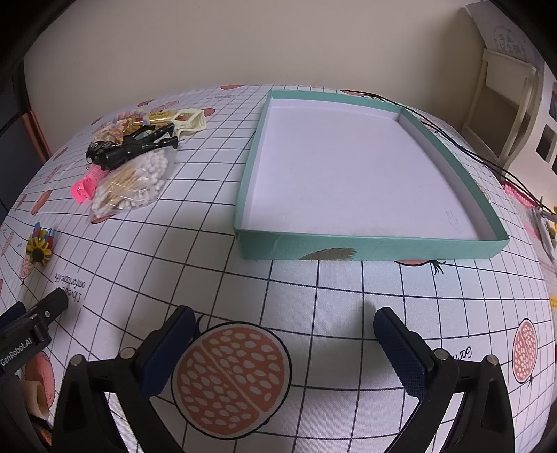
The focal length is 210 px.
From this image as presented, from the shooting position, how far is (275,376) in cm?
9.5

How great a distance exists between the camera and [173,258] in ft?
0.446

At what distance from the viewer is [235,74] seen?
1.375 ft

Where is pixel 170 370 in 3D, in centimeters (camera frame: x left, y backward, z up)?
(4.9, -7.3, -5.5)

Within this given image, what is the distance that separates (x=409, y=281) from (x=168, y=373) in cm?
14.9

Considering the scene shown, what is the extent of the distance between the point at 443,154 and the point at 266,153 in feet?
0.726

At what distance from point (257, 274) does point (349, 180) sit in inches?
4.68

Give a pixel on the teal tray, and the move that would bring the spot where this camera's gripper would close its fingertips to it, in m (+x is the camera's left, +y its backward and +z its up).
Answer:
(366, 240), offset (-0.045, 0.016, 0.039)

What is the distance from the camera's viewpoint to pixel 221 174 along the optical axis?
0.189 m

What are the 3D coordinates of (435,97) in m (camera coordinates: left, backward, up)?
(-0.412, -0.358, 0.399)

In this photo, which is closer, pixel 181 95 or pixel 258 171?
pixel 258 171

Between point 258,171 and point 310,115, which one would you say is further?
point 310,115

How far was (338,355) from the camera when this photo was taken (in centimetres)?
10.1

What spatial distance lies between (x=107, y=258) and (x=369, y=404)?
8.34 inches

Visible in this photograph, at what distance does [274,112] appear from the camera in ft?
0.910

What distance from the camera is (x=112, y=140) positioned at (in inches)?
8.44

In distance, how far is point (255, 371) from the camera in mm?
96
